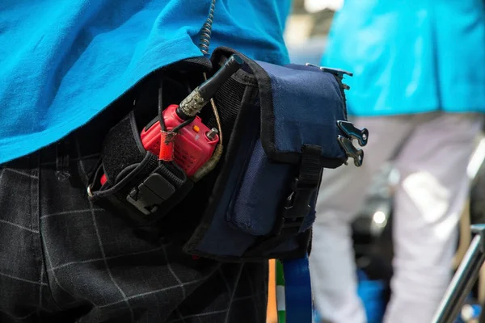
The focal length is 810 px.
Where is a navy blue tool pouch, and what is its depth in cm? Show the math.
Position in the image: (270, 161)
Edge pixels: (241, 261), (297, 65)
Size in the image = sqrt((297 - 241)**2 + (261 - 65)**2) = 204 px
True size ~ 22.1 cm
Distance from the camera = focal length * true size / size in the image = 810 * 22.1 / 204 = 87.8 cm
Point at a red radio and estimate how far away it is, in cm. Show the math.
Position in the image: (187, 125)
Edge pixels: (103, 183), (238, 56)
Size in the image = sqrt((238 - 103)**2 + (183 - 56)**2) = 185 px
True size ~ 19.1 cm
Distance from the camera = focal length * true size / size in the image = 810 * 19.1 / 185 = 83.6 cm
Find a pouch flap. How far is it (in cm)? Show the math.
Position in the image: (297, 110)
Edge pixels: (221, 47), (341, 163)
Size in the image = sqrt((341 - 221)**2 + (163 - 47)**2) = 167 px
True size ~ 18.0 cm
Distance from the camera = focal length * true size / size in the image = 810 * 18.0 / 167 = 87.3 cm
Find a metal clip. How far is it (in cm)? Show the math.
Position in the image: (331, 70)
Edge pixels: (305, 64), (352, 75)
Size in the image = sqrt((352 - 305)**2 + (75 - 64)**2) = 48 px
True size ~ 5.8 cm
Distance from the camera = focal length * true size / size in the image = 810 * 5.8 / 48 = 97.9 cm
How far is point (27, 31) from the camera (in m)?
0.884
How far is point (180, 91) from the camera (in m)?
0.878
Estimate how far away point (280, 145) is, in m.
0.845
